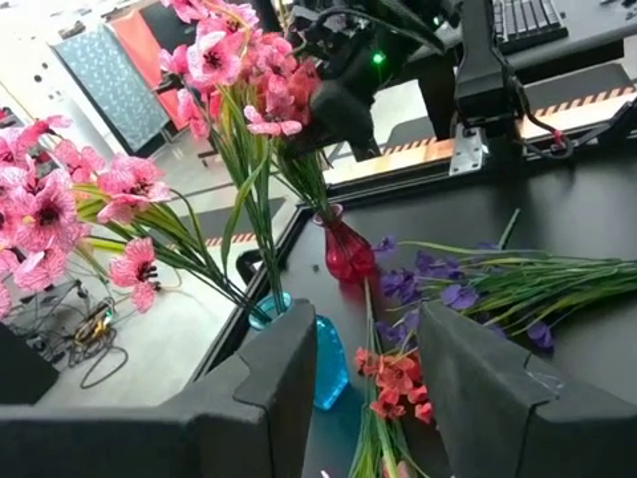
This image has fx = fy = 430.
<question>Work out how far the spot at (335,55) is from the camera's viewpoint.
(a) 40 centimeters (b) 58 centimeters</question>
<answer>(a)</answer>
<question>how far is the spot at (397,27) from the spot at (177,380) in real life
(a) 134 centimeters (b) 196 centimeters (c) 92 centimeters</question>
<answer>(b)</answer>
<question>what depth is the red vase at (347,250) at
(a) 11 centimeters (b) 58 centimeters (c) 19 centimeters (d) 33 centimeters</question>
<answer>(b)</answer>
